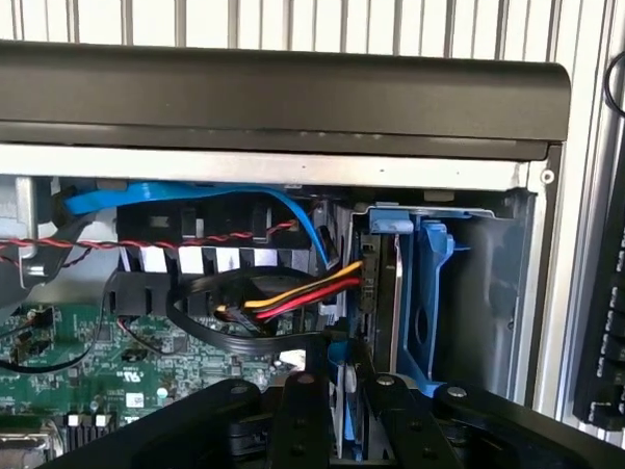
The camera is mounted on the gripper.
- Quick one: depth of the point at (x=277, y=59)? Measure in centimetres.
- 14.7 centimetres from the camera.
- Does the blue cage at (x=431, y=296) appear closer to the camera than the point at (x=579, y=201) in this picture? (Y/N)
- Y.
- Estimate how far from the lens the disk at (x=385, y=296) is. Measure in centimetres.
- It's 17.8 centimetres away.
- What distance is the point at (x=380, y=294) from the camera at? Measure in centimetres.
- Roughly 17.8 centimetres.
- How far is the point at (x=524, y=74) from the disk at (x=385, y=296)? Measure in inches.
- The distance is about 4.0 inches.
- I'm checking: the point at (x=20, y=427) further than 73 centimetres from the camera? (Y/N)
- N.
